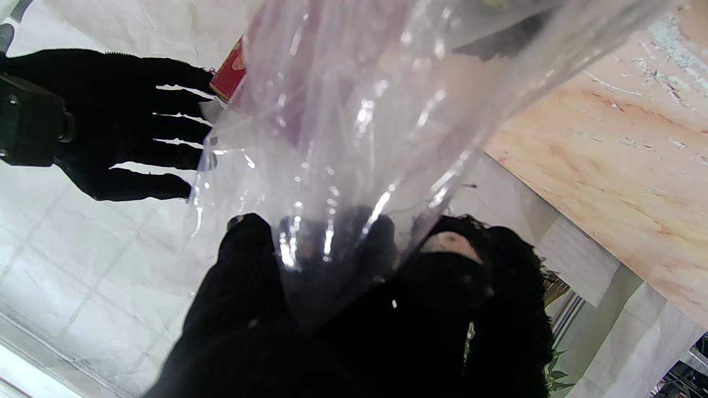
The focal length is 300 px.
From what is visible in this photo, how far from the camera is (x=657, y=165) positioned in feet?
0.829

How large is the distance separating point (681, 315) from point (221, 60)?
3.044 ft

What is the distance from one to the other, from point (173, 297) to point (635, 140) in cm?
57.5

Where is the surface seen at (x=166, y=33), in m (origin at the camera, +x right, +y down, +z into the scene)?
(-0.270, -0.250, 0.432)

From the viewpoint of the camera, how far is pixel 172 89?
26.0cm

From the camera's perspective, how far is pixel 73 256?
44.0 centimetres

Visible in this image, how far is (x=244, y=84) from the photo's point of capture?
0.755ft

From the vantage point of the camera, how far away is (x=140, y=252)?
447 millimetres

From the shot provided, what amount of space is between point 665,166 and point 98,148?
438 mm

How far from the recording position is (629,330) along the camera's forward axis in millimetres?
546

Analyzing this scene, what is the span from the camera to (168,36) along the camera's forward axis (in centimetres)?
43.2

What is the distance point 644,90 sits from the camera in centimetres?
19.8

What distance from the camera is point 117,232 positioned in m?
0.444

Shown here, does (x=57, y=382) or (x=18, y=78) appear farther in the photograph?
(x=57, y=382)

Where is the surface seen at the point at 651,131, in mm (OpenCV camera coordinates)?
(226, -58, 225)

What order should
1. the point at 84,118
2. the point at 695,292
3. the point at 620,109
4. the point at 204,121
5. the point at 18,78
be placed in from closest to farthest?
the point at 18,78 → the point at 84,118 → the point at 620,109 → the point at 204,121 → the point at 695,292

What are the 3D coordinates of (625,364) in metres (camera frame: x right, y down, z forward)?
(0.499, 0.289, 0.545)

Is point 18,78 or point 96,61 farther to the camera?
point 96,61

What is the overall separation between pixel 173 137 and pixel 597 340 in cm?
72.2

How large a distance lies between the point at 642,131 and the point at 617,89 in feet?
0.160

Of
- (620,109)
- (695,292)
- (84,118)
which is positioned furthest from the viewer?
(695,292)

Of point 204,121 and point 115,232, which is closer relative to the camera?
point 204,121

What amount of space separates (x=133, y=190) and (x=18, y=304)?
0.413m
